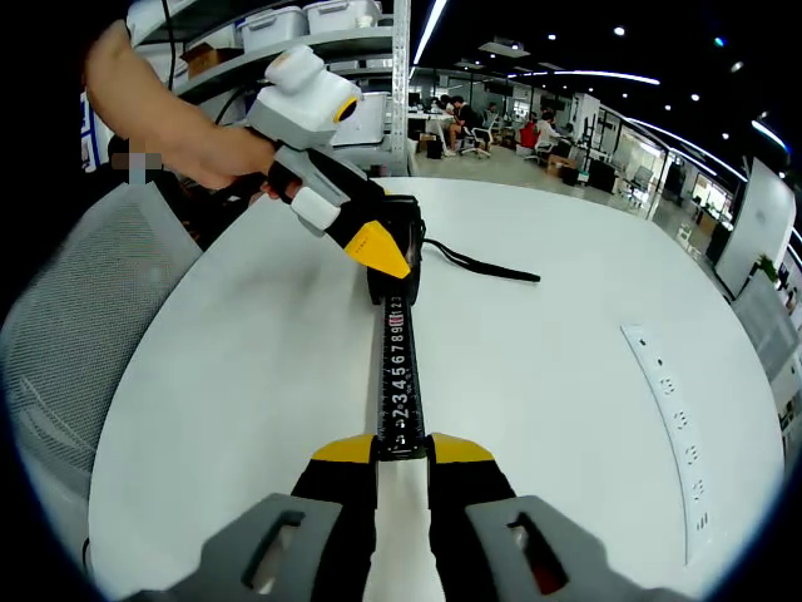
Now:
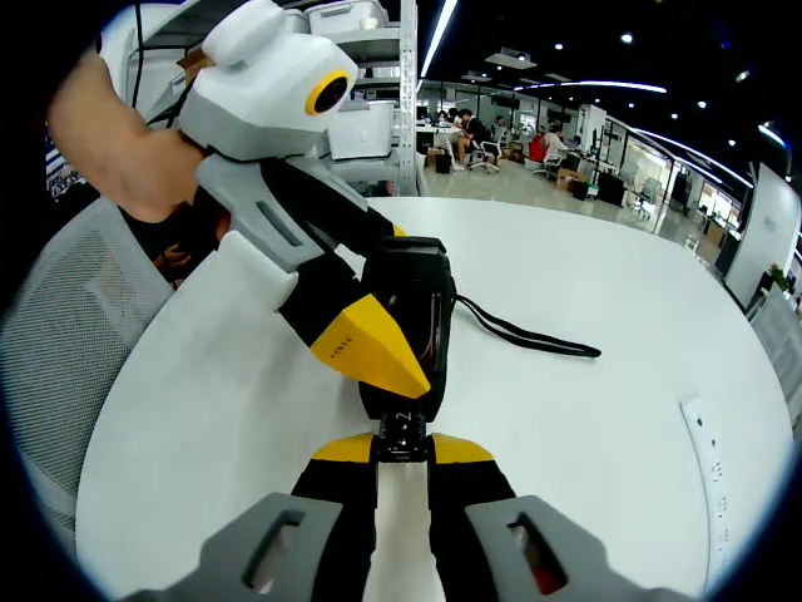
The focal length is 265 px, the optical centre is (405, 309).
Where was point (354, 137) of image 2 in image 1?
[349, 126]
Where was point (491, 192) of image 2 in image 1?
[481, 177]
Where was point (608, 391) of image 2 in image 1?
[546, 306]
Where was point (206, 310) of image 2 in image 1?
[239, 259]
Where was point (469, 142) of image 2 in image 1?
[460, 128]
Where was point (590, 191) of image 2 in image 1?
[581, 177]
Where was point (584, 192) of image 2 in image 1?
[574, 178]
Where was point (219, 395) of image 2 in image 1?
[258, 308]
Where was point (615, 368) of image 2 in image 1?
[554, 293]
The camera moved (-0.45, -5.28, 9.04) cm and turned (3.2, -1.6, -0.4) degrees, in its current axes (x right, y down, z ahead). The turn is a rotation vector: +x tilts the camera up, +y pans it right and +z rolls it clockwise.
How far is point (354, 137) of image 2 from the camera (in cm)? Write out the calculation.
In image 1: (349, 126)
Lens distortion: too large to triangulate
Depth: about 91.2 cm
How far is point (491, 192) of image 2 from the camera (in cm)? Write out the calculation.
In image 1: (481, 177)
Lens distortion: too large to triangulate
Depth: about 291.6 cm
